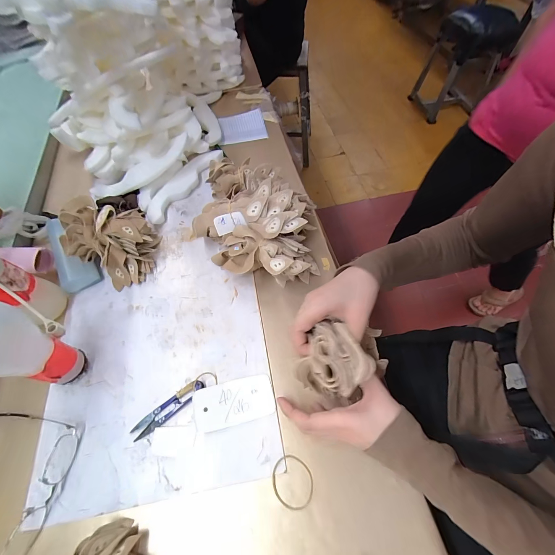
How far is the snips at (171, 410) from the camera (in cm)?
36.1
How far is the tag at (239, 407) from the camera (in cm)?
35.9
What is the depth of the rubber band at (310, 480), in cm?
31.8
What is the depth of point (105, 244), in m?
0.404
